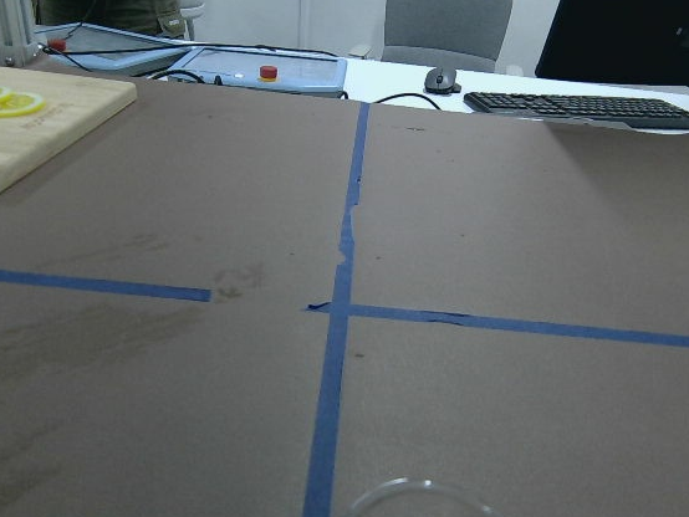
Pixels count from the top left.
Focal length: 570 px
In terms of distance from the camera, does the point at (71, 280) exceed the point at (61, 344)? Reply YES or NO. YES
the point at (326, 256) or the point at (34, 472) nearer to camera the point at (34, 472)
Let me know the depth of the point at (598, 462). 24.2 centimeters
Please compute the straight-line distance between the point at (71, 280) and the point at (326, 256). 14.6 centimeters
